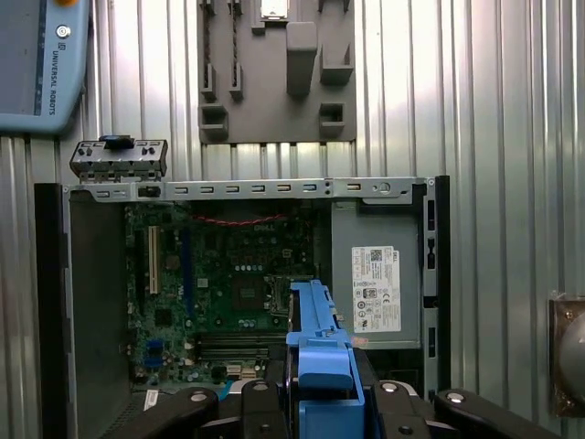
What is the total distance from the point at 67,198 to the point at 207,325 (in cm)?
23.2

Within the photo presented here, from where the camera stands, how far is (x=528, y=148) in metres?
0.484

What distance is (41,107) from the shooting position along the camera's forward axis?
1.468ft

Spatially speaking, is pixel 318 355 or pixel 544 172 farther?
pixel 544 172

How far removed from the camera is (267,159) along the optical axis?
482 mm

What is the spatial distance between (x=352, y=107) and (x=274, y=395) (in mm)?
433

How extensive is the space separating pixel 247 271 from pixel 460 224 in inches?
11.46

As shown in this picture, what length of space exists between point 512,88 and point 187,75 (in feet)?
1.434

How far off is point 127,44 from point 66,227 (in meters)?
0.295

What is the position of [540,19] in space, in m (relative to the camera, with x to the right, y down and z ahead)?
(0.334, -0.276, 0.482)

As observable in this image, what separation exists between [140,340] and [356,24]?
1.660 ft

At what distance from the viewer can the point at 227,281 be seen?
465mm

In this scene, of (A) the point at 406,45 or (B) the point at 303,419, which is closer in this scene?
(B) the point at 303,419

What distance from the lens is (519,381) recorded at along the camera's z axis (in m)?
0.488

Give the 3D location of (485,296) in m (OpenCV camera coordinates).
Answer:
(0.262, 0.098, 0.486)

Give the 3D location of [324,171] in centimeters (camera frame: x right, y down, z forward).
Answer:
(4.2, -7.0, 48.3)

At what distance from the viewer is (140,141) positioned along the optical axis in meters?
0.359

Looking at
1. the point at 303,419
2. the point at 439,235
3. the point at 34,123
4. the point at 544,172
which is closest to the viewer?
the point at 303,419

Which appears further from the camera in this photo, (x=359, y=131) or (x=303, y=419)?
(x=359, y=131)

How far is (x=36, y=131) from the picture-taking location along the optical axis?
45.2 centimetres

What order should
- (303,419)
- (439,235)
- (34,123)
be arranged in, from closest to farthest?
(303,419) → (439,235) → (34,123)

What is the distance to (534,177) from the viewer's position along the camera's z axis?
1.589 ft

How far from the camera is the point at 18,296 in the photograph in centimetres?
48.5
